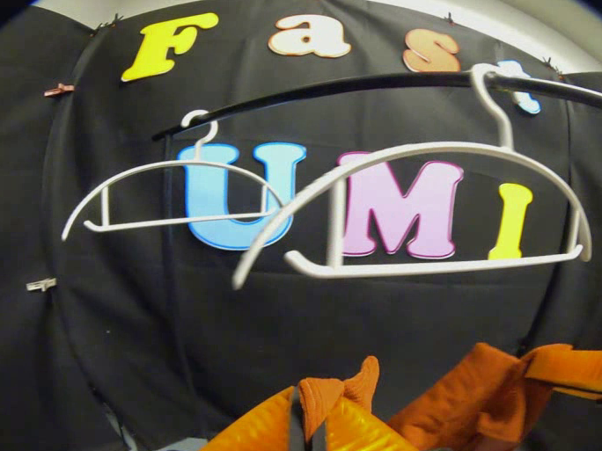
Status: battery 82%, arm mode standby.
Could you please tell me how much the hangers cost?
I'm sorry, but I can't tell the hangers' price from a photo.

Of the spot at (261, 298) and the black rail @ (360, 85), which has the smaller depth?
the black rail @ (360, 85)

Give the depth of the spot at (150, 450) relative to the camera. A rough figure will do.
77 cm

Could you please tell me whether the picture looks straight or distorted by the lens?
It looks distorted, with a wide-angle, fisheye-like curve to straight lines such as the rail.

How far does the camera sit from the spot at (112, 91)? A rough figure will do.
63 cm

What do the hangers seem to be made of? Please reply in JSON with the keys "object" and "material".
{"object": "hangers", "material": "plastic"}

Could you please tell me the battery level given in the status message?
The battery is at 82%.

